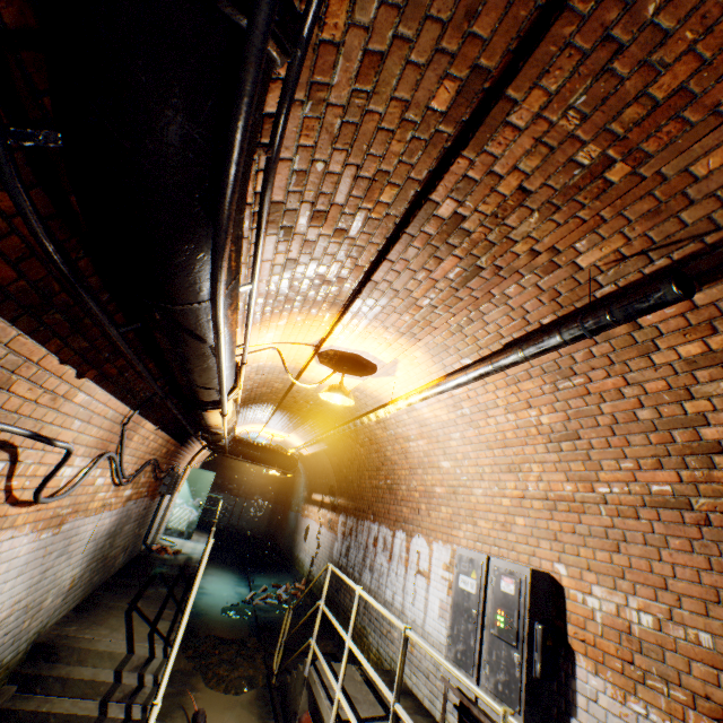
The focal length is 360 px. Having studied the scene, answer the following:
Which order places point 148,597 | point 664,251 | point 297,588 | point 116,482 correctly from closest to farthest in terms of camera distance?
point 664,251, point 116,482, point 148,597, point 297,588

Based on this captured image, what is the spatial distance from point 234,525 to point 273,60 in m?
20.2

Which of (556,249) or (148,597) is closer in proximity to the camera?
(556,249)

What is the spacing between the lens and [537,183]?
183 centimetres

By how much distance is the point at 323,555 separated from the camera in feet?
34.1

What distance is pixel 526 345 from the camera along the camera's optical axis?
2.53 meters

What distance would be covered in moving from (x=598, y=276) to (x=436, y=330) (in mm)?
1517

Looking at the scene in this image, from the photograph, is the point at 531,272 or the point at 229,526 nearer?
the point at 531,272

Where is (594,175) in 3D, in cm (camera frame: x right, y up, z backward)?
(111, 89, -173)

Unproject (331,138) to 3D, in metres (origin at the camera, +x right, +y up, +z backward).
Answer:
(-0.15, 1.09, -1.77)

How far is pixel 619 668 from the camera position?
2.75 m

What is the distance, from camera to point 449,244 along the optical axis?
7.73 feet

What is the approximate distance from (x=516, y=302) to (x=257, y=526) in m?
19.0

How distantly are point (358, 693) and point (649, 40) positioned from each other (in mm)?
6261

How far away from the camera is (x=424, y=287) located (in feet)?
9.32

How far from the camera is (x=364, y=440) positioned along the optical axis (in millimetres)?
7543

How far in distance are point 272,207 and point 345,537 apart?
8.85 metres

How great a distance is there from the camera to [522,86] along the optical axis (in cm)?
146

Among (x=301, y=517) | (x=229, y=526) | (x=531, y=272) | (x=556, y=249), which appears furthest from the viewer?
(x=229, y=526)

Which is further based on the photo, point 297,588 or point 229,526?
point 229,526

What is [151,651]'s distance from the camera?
4293mm

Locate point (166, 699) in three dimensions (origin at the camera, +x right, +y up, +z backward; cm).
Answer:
(-278, -483, -516)

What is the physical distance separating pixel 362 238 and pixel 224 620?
968cm
